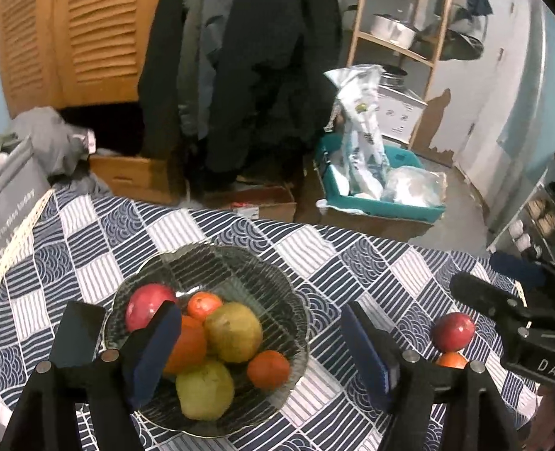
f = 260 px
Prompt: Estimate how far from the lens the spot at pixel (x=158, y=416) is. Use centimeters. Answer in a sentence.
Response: The camera is 18.8 centimeters from the spot at pixel (x=158, y=416).

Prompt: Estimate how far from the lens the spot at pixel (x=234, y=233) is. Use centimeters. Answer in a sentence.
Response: The camera is 39.9 centimeters from the spot at pixel (x=234, y=233).

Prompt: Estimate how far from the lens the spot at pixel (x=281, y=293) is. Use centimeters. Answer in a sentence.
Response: The camera is 31.9 centimeters from the spot at pixel (x=281, y=293).

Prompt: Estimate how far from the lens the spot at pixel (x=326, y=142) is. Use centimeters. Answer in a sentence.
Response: The camera is 67.5 centimeters from the spot at pixel (x=326, y=142).

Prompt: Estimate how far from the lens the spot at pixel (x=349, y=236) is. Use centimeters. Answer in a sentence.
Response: The camera is 42.3 centimeters from the spot at pixel (x=349, y=236).

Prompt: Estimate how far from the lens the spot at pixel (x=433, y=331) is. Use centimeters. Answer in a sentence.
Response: The camera is 34.5 centimeters from the spot at pixel (x=433, y=331).

